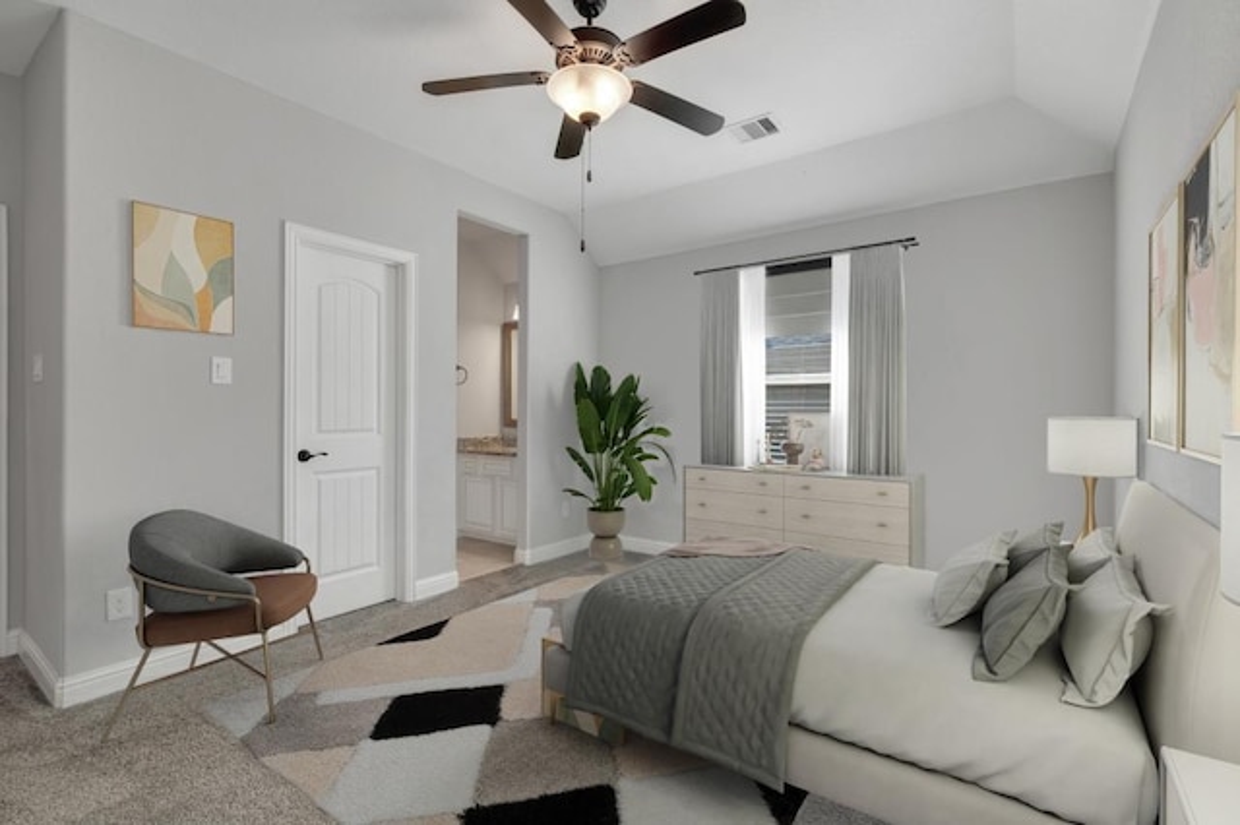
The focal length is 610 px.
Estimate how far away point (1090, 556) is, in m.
1.99
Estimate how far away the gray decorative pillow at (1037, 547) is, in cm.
202.0
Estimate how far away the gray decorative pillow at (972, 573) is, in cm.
185.5
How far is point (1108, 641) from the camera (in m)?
1.47
